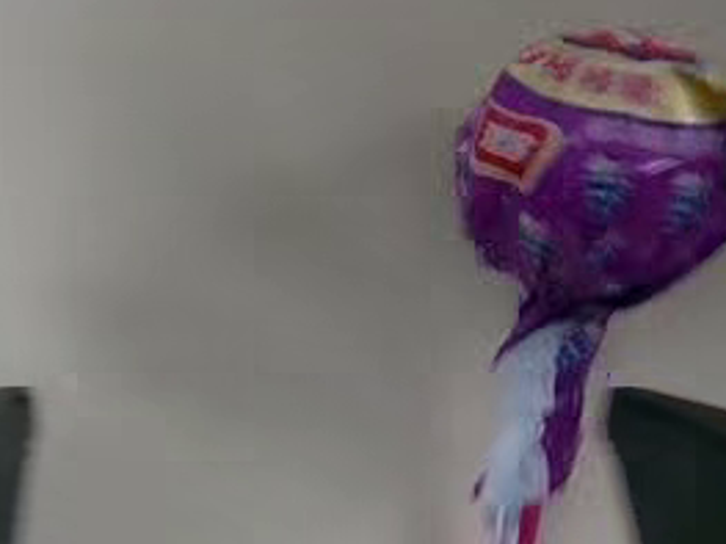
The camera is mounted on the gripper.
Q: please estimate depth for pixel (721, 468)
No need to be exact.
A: 9 cm
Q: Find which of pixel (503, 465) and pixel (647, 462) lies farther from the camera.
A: pixel (503, 465)
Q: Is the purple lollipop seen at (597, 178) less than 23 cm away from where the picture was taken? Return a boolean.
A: true
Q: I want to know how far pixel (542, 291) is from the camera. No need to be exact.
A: 12 cm
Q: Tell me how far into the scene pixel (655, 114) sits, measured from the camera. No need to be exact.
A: 11 cm
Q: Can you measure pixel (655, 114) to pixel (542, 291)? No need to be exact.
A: 2 cm
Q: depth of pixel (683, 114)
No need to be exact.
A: 11 cm
